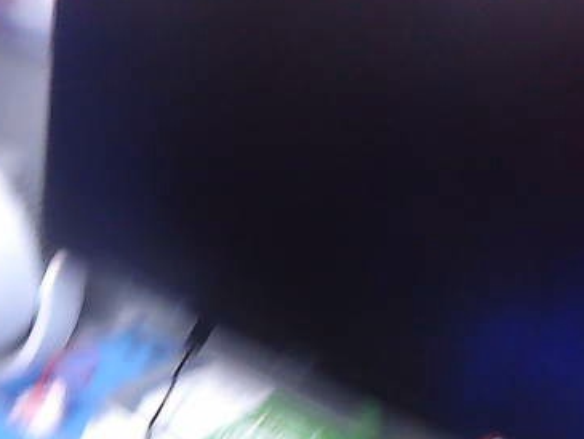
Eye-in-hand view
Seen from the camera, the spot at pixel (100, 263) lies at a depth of 61 cm.
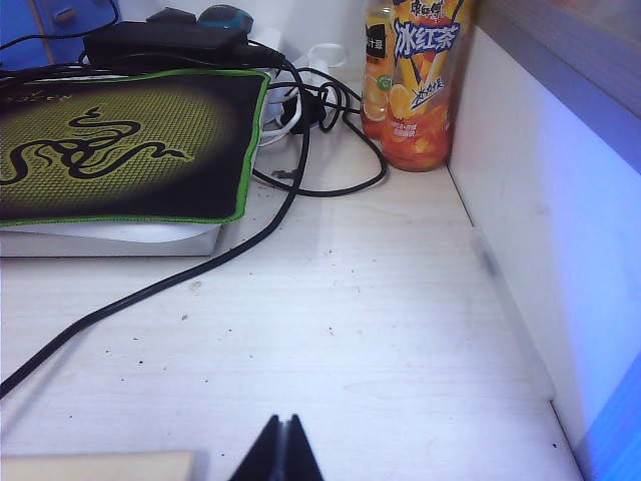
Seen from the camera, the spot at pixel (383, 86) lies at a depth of 45 cm.
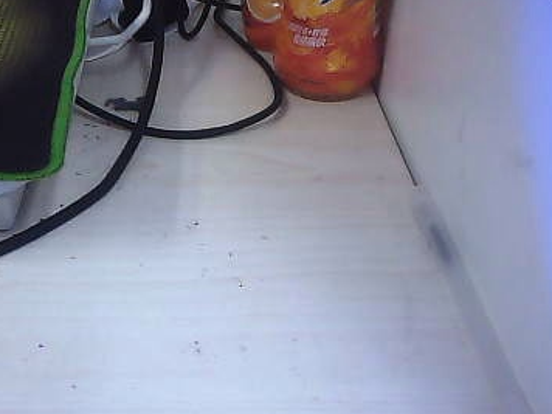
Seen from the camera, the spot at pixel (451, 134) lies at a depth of 34 cm.
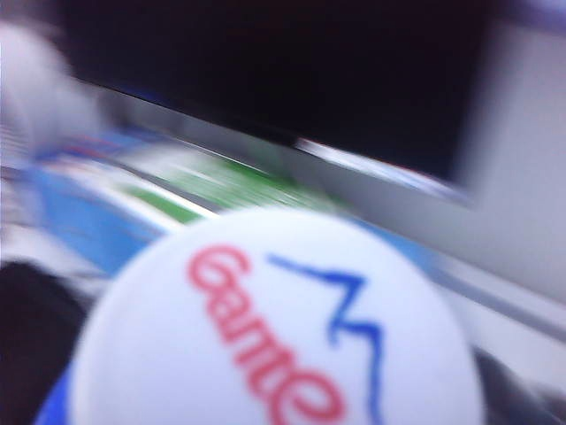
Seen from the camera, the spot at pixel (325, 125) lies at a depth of 37 cm.
